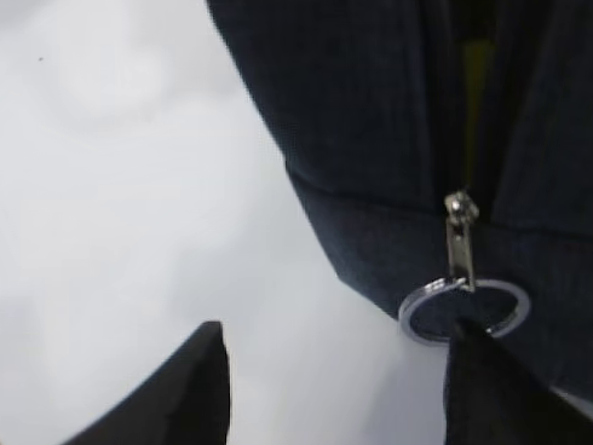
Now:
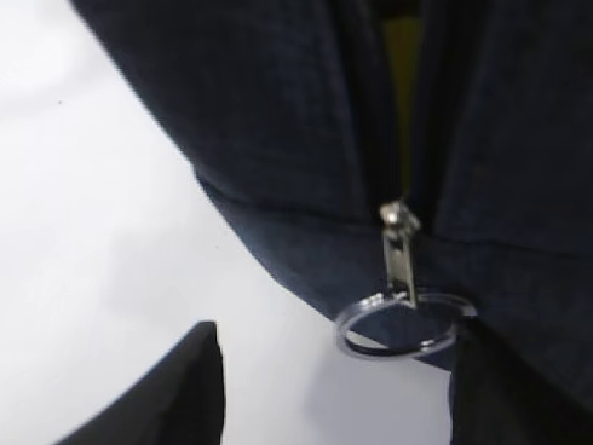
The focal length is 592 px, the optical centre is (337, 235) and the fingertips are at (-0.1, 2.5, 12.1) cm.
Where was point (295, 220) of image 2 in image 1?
[369, 208]
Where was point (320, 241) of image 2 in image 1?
[389, 228]
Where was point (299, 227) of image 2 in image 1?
[372, 215]
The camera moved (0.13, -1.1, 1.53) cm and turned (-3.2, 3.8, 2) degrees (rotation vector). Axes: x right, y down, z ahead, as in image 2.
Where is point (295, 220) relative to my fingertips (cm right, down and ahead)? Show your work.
In image 1: (369, 208)
Lens distortion: small
Corrected for the turn = (369, 208) rotated by (3.2, -3.8, -2) degrees = (328, 174)
Parallax in y = 174 − 220 = -46 px
Pixels from centre = 174 − 235 = -61 px
Depth = (focal length × move down − pixels from centre × move ahead) ÷ parallax = (592 × (-1.1) − (-61) × 1.53) ÷ (-46) = (-651.2 − (-93.33)) ÷ (-46) = -557.87 ÷ (-46) = 12.1 cm
Right of the camera = (x − centre x) × depth ÷ focal length = (295 − 337) × 12.1 ÷ 592 = -0.9 cm
Down from the camera = (y − centre y) × depth ÷ focal length = (220 − 235) × 12.1 ÷ 592 = -0.3 cm
Offset = (right, down, depth) − fingertips = (-0.9, -0.3, 12.1) − (-0.1, 2.5, 12.1) = (-0.8, -2.8, 0.0) cm
Between the fingers? no
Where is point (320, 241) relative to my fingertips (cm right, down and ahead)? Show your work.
In image 1: (389, 228)
Lens distortion: small
Corrected for the turn = (389, 228) rotated by (3.2, -3.8, -2) degrees = (349, 194)
Parallax in y = 194 − 241 = -47 px
Pixels from centre = 194 − 235 = -41 px
Depth = (focal length × move down − pixels from centre × move ahead) ÷ parallax = (592 × (-1.1) − (-41) × 1.53) ÷ (-47) = (-651.2 − (-62.73)) ÷ (-47) = -588.47 ÷ (-47) = 12.5 cm
Right of the camera = (x − centre x) × depth ÷ focal length = (320 − 337) × 12.5 ÷ 592 = -0.4 cm
Down from the camera = (y − centre y) × depth ÷ focal length = (241 − 235) × 12.5 ÷ 592 = 0.1 cm
Offset = (right, down, depth) − fingertips = (-0.4, 0.1, 12.5) − (-0.1, 2.5, 12.1) = (-0.3, -2.4, 0.4) cm
Between the fingers? no
